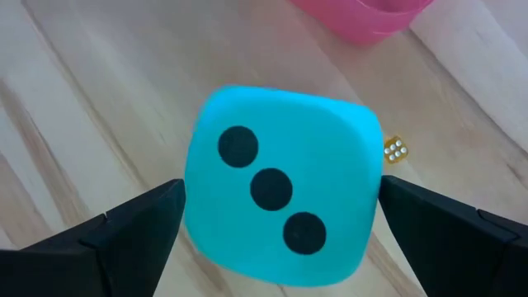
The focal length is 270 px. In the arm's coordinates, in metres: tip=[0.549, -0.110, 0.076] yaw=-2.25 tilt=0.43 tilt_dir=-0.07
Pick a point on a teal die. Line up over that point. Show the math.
Teal die: pixel (285, 157)
Spot straight below the gripper: (287, 192)
Offset right in the picture ~ 0.000 m
Offset up in the picture ~ 0.014 m
Picture right, in the arm's axes = (cos(yaw), sin(yaw)) = (cos(-2.25), sin(-2.25)) = (-0.628, -0.778)
Picture up, in the arm's axes = (-sin(yaw), cos(yaw)) = (0.778, -0.628)
Move = offset right * picture right + offset up * picture up = 0.000 * (-0.628, -0.778) + 0.014 * (0.778, -0.628) = (0.011, -0.009) m
Goal = tip + move = (0.549, -0.110) + (0.011, -0.009) = (0.560, -0.119) m
Distance to move = sqrt(0.011**2 + (-0.009)**2) = 0.014 m
Lined up before the move (within 0.02 m)? 0.014 < 0.02, so yes
